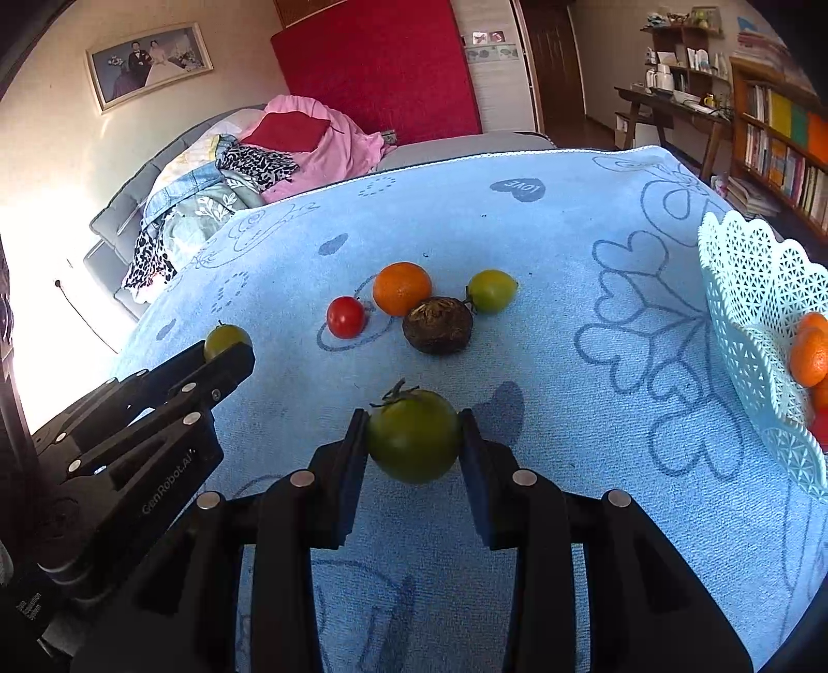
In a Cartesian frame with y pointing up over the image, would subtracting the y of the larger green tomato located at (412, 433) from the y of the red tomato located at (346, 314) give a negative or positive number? positive
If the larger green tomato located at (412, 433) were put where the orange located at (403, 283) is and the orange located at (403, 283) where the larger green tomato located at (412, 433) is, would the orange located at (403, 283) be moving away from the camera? no
